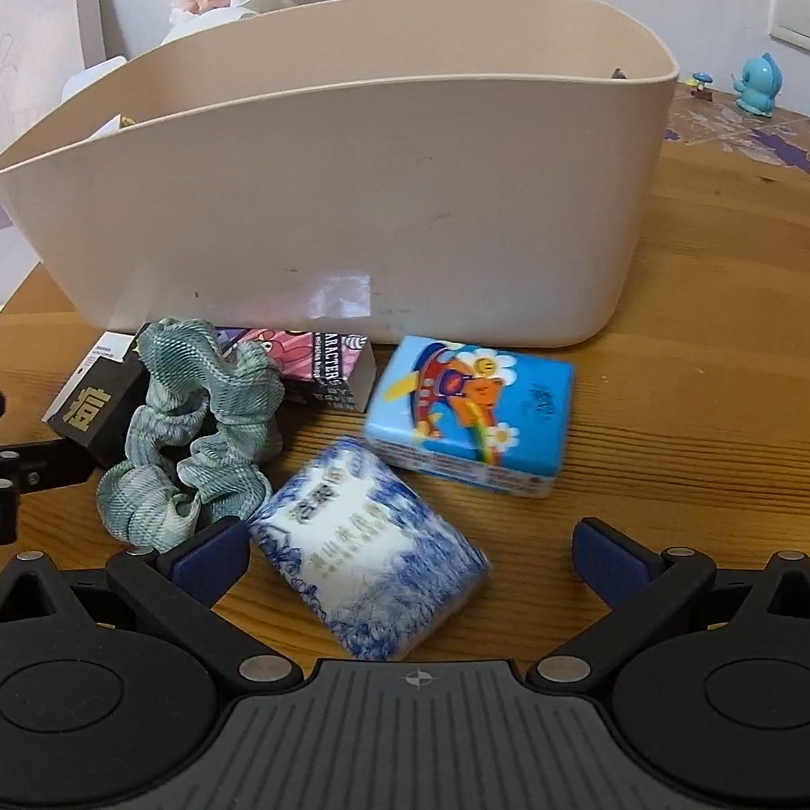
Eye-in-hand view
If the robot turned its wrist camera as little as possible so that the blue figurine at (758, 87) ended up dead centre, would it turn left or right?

right

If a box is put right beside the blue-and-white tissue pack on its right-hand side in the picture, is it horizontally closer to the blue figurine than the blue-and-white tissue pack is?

yes

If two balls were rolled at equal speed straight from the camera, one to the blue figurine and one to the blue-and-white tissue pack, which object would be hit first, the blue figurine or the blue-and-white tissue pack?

the blue-and-white tissue pack

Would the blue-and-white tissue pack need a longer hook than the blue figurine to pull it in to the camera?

no

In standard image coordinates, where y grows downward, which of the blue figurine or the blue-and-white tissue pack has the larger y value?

the blue-and-white tissue pack

